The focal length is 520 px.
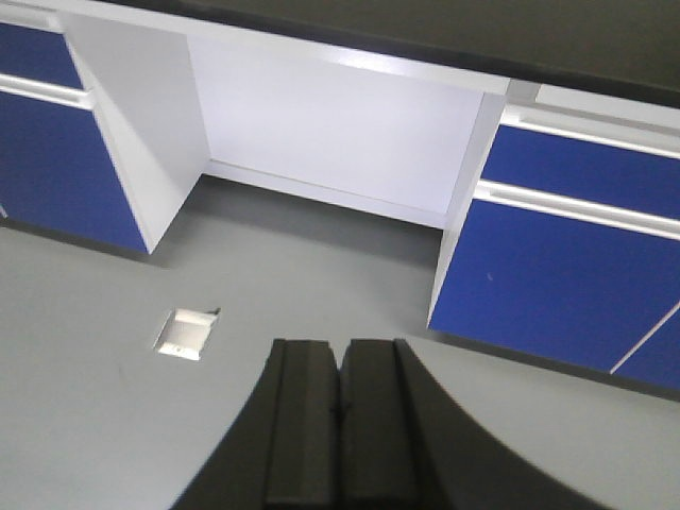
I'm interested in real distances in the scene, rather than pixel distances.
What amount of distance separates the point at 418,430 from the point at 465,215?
2.728 ft

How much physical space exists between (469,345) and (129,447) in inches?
30.36

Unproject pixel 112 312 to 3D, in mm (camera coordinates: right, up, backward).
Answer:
(-543, -180, -1267)

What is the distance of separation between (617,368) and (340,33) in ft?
2.927

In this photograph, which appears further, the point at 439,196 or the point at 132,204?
the point at 439,196

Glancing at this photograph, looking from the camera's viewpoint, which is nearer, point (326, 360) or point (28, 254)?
point (326, 360)

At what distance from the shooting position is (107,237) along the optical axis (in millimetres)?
1254

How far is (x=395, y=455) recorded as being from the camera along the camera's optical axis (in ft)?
0.283

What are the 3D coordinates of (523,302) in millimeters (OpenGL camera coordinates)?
(353, -124, -1018)

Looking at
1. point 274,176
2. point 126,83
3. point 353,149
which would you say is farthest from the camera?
point 274,176

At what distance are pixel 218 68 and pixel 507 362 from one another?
963 millimetres

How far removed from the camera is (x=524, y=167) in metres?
0.788

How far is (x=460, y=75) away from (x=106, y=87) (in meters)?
0.635

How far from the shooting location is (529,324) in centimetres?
106.6

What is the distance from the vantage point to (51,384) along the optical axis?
1147 millimetres

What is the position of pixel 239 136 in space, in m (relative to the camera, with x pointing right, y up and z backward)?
(-0.264, 0.268, -1.394)

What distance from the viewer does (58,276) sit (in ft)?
4.346

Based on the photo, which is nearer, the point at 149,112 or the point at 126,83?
the point at 126,83

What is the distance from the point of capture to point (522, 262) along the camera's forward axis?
935mm

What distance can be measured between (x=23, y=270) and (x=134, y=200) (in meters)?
0.430

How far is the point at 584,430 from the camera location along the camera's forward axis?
113.6 cm

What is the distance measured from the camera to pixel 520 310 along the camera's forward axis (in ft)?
3.415

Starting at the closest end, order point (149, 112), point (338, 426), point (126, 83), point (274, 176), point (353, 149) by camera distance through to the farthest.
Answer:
1. point (338, 426)
2. point (126, 83)
3. point (149, 112)
4. point (353, 149)
5. point (274, 176)
